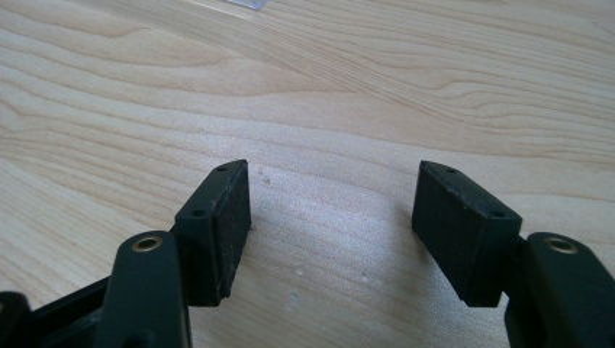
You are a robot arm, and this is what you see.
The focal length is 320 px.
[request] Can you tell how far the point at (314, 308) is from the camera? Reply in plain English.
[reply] Roughly 9.7 centimetres from the viewpoint.
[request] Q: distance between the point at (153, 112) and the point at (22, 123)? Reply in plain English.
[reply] My estimate is 5.2 centimetres.
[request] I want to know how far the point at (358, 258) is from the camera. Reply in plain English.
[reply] It's about 10.5 centimetres away.
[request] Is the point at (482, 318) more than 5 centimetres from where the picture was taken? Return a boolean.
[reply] true
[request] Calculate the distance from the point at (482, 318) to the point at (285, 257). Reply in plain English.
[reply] The distance is about 6.4 centimetres.
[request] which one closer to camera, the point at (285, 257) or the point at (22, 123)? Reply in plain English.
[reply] The point at (285, 257) is nearer.
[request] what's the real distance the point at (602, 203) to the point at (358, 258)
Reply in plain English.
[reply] Roughly 9.5 centimetres.
